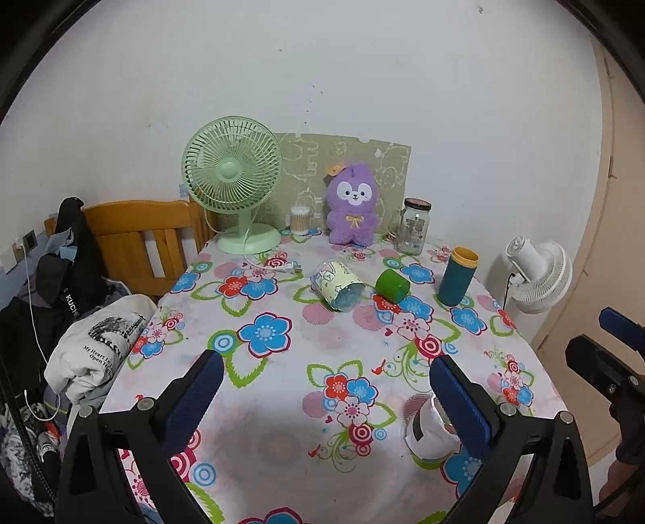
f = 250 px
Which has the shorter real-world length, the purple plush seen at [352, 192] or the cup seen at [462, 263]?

cup

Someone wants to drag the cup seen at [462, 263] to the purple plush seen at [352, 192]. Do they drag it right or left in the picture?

left

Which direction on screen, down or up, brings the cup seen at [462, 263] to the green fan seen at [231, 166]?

up

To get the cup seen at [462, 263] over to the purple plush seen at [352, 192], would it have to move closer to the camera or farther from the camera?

farther

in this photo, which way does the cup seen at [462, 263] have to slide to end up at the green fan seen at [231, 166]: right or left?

left

